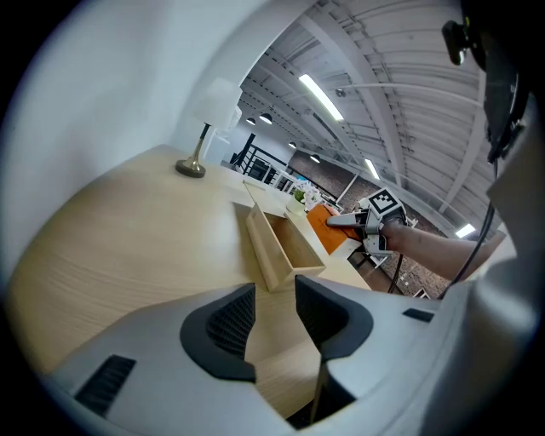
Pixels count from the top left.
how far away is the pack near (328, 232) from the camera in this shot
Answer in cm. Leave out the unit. 32.0
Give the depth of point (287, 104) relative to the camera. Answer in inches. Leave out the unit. 136.2
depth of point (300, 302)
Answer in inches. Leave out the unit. 3.6
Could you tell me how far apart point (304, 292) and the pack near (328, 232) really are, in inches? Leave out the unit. 10.4
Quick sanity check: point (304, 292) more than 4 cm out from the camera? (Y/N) Y
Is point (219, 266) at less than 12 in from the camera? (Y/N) Y
